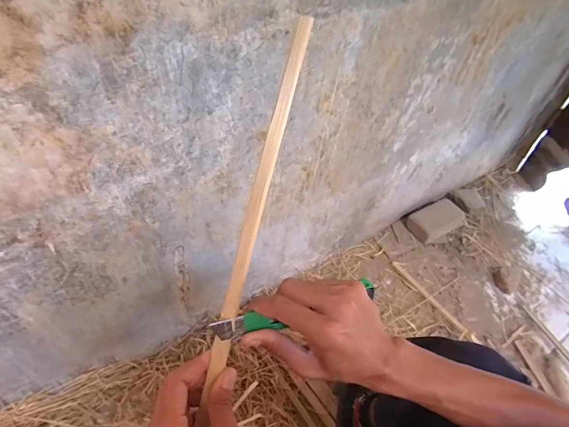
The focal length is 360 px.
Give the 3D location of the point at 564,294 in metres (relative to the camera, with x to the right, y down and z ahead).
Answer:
(0.916, 0.266, 1.192)

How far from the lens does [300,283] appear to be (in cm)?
34.2

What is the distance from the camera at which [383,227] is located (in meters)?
1.293

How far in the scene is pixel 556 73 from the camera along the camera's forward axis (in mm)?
1276

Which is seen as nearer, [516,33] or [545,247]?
[516,33]

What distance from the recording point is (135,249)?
0.662m

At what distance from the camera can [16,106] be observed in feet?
1.327

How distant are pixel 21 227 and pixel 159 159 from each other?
0.686 ft

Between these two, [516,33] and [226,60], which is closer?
[226,60]

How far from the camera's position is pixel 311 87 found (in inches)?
25.19

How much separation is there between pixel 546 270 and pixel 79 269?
1402 millimetres

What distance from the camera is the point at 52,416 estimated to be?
806 mm

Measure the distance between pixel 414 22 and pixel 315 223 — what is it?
0.518 meters

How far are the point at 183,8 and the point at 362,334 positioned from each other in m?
0.418

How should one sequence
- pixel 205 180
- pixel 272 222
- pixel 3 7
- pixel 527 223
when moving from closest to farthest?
pixel 3 7 → pixel 205 180 → pixel 272 222 → pixel 527 223

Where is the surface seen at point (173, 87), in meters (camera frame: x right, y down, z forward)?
(-0.151, -0.172, 0.495)

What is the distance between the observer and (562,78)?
132.3 centimetres

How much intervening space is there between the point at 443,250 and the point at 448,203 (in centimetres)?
19.4

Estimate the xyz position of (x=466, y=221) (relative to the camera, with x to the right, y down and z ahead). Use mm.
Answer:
(681, 28, 1362)

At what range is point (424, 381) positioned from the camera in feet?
1.168

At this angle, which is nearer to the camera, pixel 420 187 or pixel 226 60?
pixel 226 60

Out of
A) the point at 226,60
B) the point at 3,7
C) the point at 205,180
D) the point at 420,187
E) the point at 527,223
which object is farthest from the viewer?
the point at 527,223

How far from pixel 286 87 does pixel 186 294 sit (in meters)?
0.663
